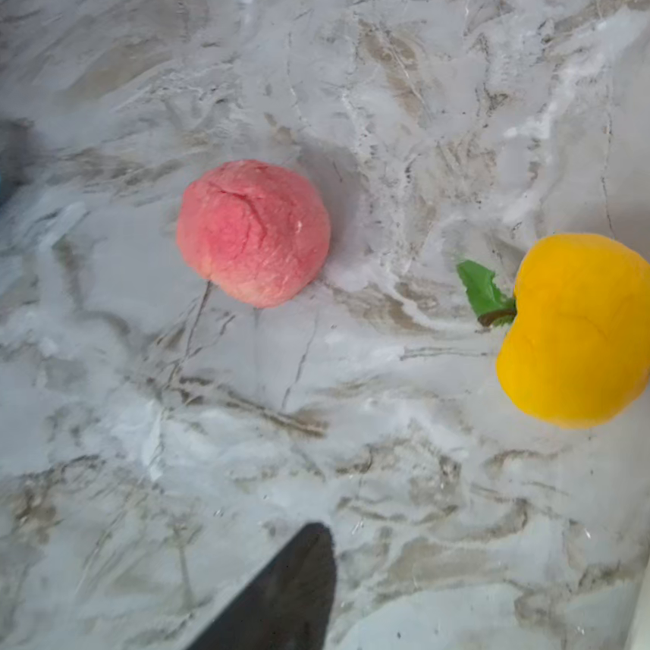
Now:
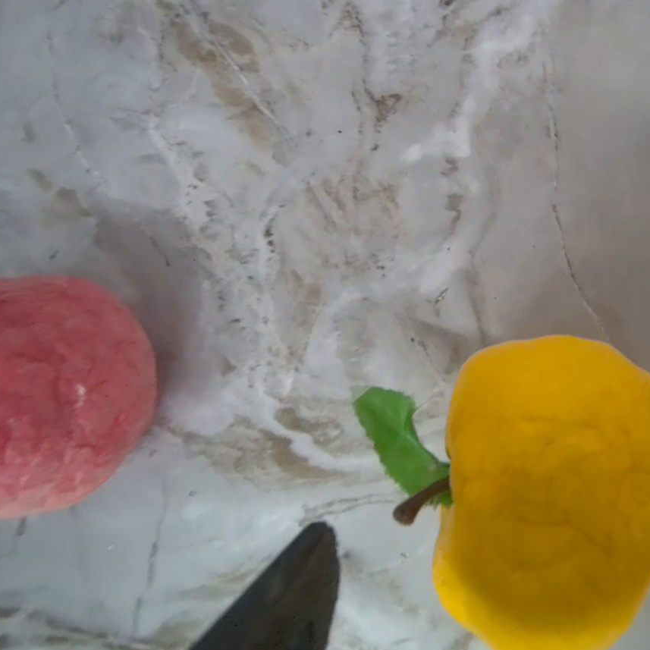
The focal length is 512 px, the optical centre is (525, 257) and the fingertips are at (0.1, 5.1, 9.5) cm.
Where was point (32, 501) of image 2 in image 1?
[261, 284]
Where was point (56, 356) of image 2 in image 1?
[291, 201]
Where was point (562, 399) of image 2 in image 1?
[592, 260]
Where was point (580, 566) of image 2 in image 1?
[592, 345]
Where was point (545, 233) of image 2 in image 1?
[594, 195]
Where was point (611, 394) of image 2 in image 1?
[623, 260]
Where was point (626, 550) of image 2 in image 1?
[621, 346]
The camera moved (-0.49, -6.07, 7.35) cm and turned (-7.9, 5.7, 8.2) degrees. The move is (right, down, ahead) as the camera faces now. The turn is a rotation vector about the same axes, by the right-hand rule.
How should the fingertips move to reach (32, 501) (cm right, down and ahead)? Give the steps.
Same point in image 1: (261, 284)
Lens distortion: small
Without the rotation = (261, 284) rotated by (7.9, -5.7, -8.2) degrees = (196, 256)
Shift in y = 256 − 501 = -245 px
Pixels from centre = 256 − 257 = -1 px
Depth = (focal length × move down − pixels from centre × move ahead) / shift = (512 × (-6.07) − (-1) × 7.35) / (-245) = (-3107.84 − (-7.35)) / (-245) = -3100.49 / (-245) = 12.7 cm
Right of the camera ≈ -12.3 cm
Down from the camera ≈ 5.7 cm
Offset = (right, down, depth) − fingertips = (-12.3, 5.7, 12.7) − (0.1, 5.1, 9.5) = (-12.4, 0.6, 3.2) cm
Between the fingers? no
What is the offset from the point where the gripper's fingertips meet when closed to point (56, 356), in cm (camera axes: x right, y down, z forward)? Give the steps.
Same point in image 1: (291, 201)
Lens distortion: small
Without the rotation = (291, 201) rotated by (7.9, -5.7, -8.2) degrees = (209, 164)
Shift in y = 164 − 356 = -192 px
Pixels from centre = 164 − 257 = -93 px
Depth = (focal length × move down − pixels from centre × move ahead) / shift = (512 × (-6.07) − (-93) × 7.35) / (-192) = (-3107.84 − (-683.55)) / (-192) = -2424.29 / (-192) = 12.6 cm
Right of the camera ≈ -11.6 cm
Down from the camera ≈ 2.3 cm
Offset = (right, down, depth) − fingertips = (-11.6, 2.3, 12.6) − (0.1, 5.1, 9.5) = (-11.7, -2.8, 3.1) cm
Between the fingers? no
